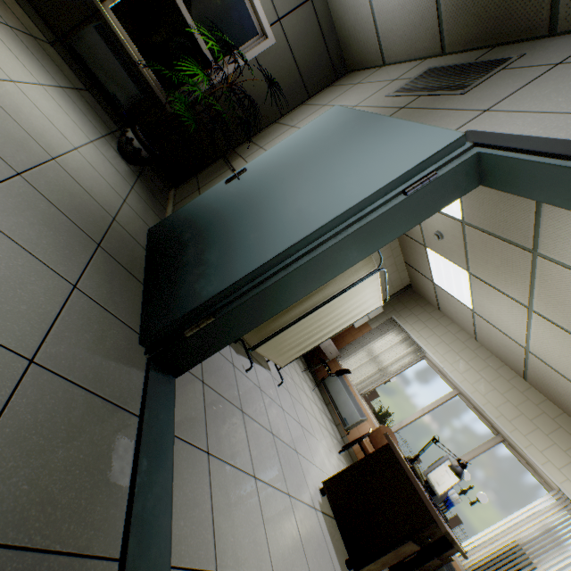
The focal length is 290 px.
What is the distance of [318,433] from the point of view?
4125 millimetres

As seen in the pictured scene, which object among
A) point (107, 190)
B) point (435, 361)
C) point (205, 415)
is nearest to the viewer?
point (205, 415)

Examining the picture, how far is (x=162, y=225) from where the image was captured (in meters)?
2.52

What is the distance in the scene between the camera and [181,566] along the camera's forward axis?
3.47 ft

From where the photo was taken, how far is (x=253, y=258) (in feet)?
5.15

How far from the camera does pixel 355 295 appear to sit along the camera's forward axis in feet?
10.2

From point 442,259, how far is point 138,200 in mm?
4784

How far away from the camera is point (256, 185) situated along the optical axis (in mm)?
2178

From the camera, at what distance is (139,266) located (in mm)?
2129

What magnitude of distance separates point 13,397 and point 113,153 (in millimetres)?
3004

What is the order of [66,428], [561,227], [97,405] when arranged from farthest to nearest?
[561,227] > [97,405] > [66,428]

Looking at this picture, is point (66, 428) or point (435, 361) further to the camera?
point (435, 361)

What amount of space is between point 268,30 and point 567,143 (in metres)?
4.11

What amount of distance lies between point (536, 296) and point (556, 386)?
176cm

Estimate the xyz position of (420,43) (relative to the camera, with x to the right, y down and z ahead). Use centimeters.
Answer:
(138, -247, 291)

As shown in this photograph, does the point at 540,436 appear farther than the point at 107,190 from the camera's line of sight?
Yes

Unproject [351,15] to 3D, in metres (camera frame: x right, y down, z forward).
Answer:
(0.82, -3.39, 3.58)

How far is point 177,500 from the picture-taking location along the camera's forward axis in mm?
1212

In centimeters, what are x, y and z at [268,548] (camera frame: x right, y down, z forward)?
(-10, 145, 158)

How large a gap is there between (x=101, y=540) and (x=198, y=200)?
2.26 meters

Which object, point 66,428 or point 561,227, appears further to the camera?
point 561,227

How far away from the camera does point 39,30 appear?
3.23 m

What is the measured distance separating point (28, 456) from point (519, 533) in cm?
547
